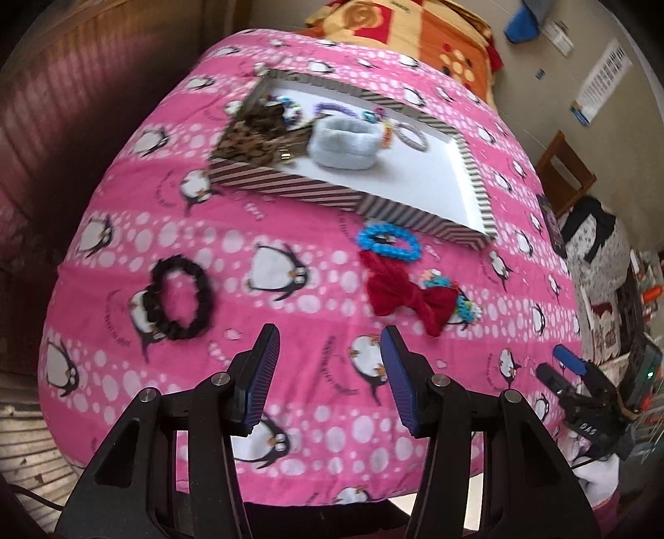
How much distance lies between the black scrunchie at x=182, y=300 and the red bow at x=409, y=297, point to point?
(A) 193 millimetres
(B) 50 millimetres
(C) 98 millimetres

(A) 193 millimetres

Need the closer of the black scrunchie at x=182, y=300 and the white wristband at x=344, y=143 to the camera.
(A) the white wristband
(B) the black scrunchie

(B) the black scrunchie

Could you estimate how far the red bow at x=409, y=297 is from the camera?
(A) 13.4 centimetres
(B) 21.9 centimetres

(B) 21.9 centimetres

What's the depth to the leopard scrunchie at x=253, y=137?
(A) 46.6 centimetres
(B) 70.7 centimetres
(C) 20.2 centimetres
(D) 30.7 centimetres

(C) 20.2 centimetres

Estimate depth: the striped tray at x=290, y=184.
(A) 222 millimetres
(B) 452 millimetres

(A) 222 millimetres

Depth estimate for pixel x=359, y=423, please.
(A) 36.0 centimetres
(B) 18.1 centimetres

(B) 18.1 centimetres

